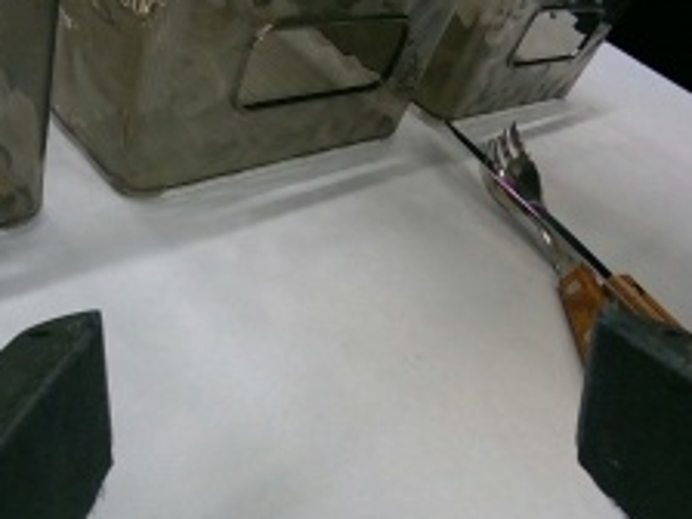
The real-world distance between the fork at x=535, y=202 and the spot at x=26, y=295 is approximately 21.3 centimetres.
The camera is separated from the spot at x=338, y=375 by 20.1 centimetres.
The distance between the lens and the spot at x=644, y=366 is 8.6 centimetres.
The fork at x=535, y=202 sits 30.2 centimetres from the camera.
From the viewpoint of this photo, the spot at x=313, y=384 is 19.4 centimetres away.
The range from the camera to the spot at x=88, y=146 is 23.1 centimetres.
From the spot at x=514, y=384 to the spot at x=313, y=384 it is 7.3 centimetres.
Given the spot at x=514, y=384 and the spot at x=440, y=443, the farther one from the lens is the spot at x=514, y=384.
